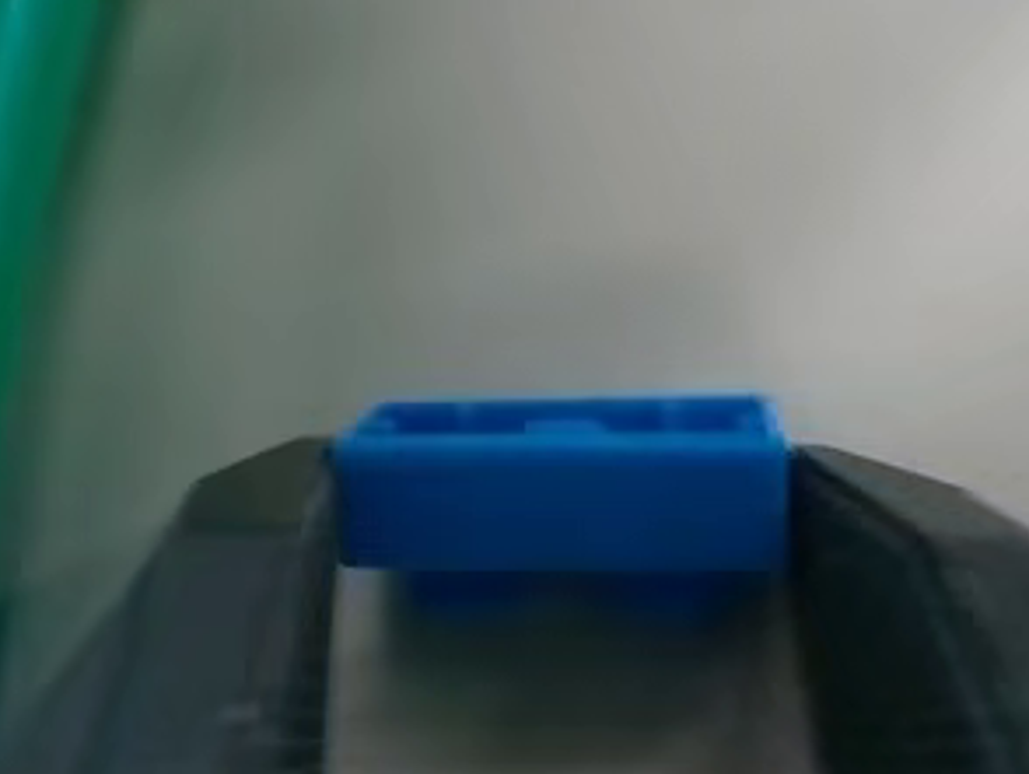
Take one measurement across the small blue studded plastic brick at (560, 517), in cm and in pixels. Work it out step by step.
True size ≈ 1.6 cm
Opposite edges: (558, 397), (562, 603)
Size in pixels = √((562 - 558)² + (603 - 397)²) = 206 px
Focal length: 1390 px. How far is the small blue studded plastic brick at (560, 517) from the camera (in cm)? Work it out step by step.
Distance = focal length · true size / size in pixels = 1390 · 1.6 / 206 = 10.8 cm
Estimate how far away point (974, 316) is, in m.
0.105
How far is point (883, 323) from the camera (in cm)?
10.6
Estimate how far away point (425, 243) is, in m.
0.119
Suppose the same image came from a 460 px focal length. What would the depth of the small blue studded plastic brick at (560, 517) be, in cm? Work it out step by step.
Distance = focal length · true size / size in pixels = 460 · 1.6 / 206 = 3.6 cm
